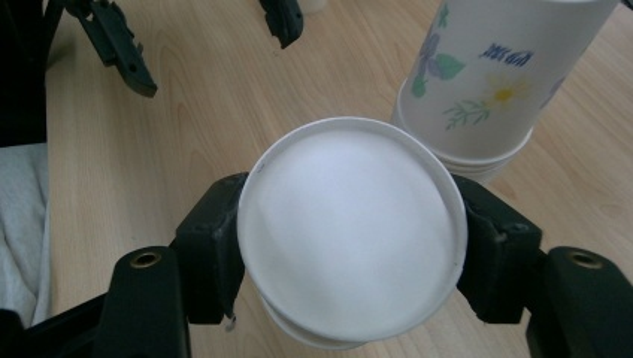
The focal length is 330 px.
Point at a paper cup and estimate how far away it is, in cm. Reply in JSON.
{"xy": [353, 234], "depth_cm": 8.0}
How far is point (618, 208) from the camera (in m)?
0.246
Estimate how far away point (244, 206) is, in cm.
7.9
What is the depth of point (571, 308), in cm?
5.5
